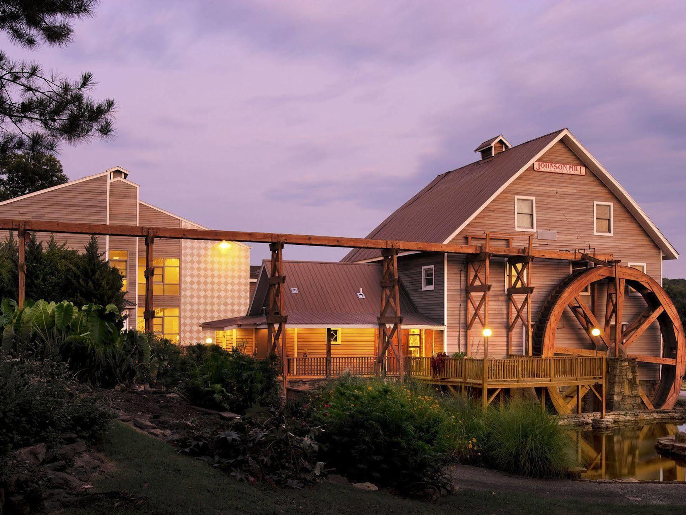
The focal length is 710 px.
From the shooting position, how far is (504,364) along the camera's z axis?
2401 centimetres

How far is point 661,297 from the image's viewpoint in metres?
31.9

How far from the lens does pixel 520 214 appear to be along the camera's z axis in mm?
30635

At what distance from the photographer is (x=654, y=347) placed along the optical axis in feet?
109

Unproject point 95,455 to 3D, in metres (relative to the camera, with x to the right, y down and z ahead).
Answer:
(-3.09, 2.47, 8.89)

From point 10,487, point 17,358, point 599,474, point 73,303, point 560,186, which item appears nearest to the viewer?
point 10,487

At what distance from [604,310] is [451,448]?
1921 cm

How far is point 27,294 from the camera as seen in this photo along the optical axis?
2666cm

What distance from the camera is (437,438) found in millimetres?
11731

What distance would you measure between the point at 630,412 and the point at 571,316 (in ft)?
15.1

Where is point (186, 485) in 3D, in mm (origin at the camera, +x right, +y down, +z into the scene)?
(-1818, 2638, 8245)

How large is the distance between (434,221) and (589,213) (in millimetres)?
7178

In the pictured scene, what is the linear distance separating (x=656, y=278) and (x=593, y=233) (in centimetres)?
427

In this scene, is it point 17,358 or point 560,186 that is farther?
point 560,186

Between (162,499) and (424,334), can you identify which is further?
(424,334)

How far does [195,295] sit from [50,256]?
448 inches

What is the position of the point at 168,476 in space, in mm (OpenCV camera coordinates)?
(-2062, 2592, 8415)

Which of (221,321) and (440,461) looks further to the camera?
(221,321)

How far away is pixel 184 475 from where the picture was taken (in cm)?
860

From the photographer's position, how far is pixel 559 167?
31196 millimetres

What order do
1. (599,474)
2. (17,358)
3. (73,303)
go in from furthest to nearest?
1. (73,303)
2. (599,474)
3. (17,358)

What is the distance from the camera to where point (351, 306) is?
28988 millimetres

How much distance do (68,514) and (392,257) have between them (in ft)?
62.7
